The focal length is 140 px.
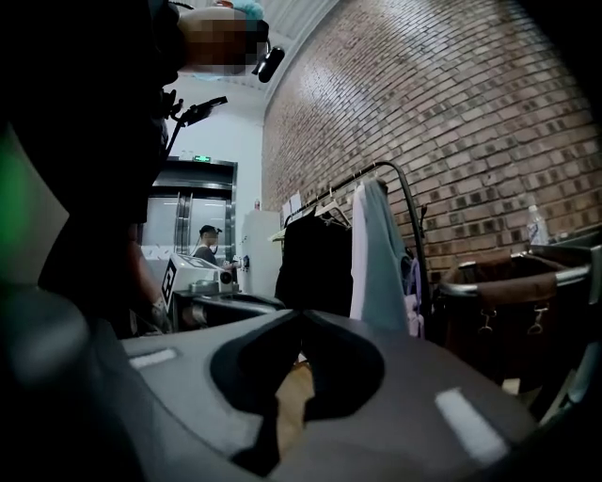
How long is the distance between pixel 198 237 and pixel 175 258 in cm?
264.8

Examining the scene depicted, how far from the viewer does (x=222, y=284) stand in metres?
0.184

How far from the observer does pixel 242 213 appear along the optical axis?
99.05 inches

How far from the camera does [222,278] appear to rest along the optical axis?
0.189 metres

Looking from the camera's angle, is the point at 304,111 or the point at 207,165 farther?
the point at 207,165

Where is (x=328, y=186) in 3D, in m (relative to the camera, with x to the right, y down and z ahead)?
(0.211, -0.441, 1.117)

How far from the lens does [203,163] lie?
7.355ft

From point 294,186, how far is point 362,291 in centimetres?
147.9

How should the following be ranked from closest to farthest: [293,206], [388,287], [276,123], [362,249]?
[388,287] → [362,249] → [293,206] → [276,123]

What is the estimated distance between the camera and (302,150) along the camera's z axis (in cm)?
145.9

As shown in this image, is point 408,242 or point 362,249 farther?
point 408,242

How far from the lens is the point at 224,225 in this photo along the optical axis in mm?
2474

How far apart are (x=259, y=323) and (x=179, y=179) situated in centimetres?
329.0

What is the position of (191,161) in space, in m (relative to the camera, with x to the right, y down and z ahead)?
(-2.129, -1.511, 2.099)

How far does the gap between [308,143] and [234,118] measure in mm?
2878

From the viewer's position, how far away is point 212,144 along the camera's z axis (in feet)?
7.635

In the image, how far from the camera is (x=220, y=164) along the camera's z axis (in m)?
2.386
